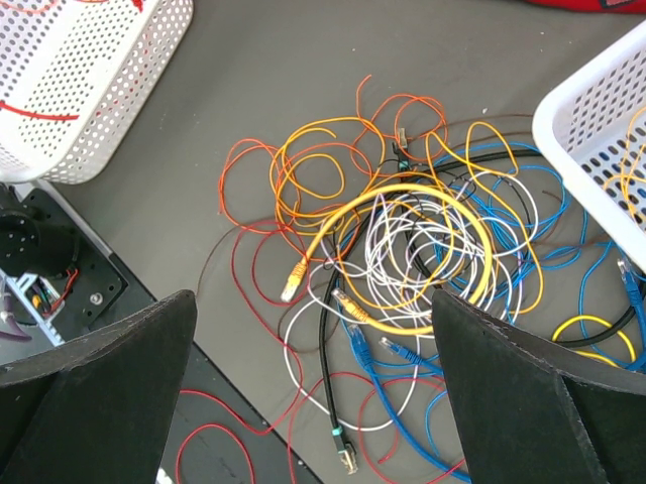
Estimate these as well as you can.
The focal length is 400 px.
[INFO] camera depth of the spot at (628, 205): 363 mm
[INFO] the spot at (552, 38) depth from viewpoint: 422 mm
[INFO] distance from camera to the spot at (104, 128): 466 mm
[INFO] the spot at (157, 98)/the spot at (629, 94) farther from lens: The spot at (157, 98)
